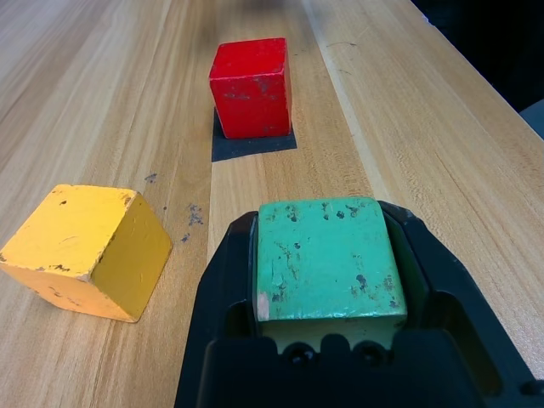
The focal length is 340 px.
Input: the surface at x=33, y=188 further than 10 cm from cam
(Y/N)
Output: Y
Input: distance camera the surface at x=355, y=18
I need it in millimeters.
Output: roughly 288 mm
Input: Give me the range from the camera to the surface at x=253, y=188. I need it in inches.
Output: roughly 7 in
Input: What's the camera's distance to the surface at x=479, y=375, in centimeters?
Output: roughly 7 cm
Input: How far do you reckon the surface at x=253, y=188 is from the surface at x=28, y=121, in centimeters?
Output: roughly 20 cm
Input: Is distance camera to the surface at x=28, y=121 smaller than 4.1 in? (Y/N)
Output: N
